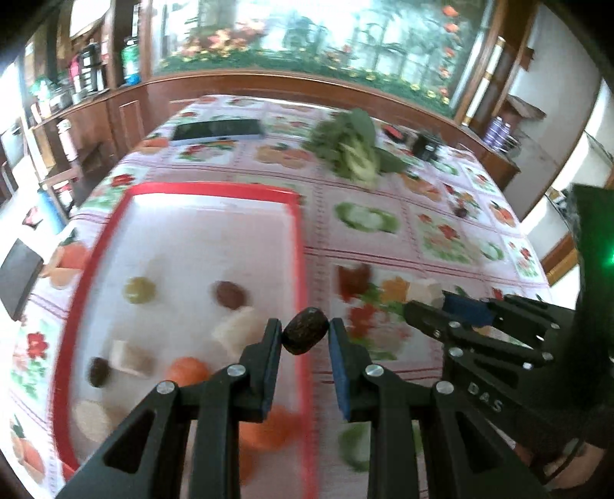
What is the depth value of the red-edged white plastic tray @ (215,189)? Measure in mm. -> Around 234 millimeters.
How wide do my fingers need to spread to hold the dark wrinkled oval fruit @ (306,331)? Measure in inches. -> Roughly 0.7 inches.
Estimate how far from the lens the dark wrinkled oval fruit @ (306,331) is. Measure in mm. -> Approximately 114 millimeters.
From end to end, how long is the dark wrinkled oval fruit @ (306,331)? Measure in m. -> Around 0.027 meters long.
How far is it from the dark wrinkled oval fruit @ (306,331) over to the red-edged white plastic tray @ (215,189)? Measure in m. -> Looks like 0.192 meters.
